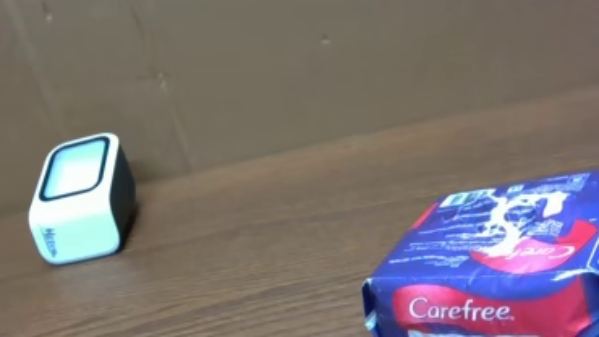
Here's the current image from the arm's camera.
- camera range to the surface at [395, 17]: 0.584m
- the surface at [358, 235] observed depth: 0.448m
- the surface at [334, 149] distance from viewpoint: 0.615m
- the surface at [366, 227] z-depth: 0.458m
- the surface at [371, 99] distance from viewpoint: 0.622m
- estimated depth of the surface at [480, 25]: 0.588m
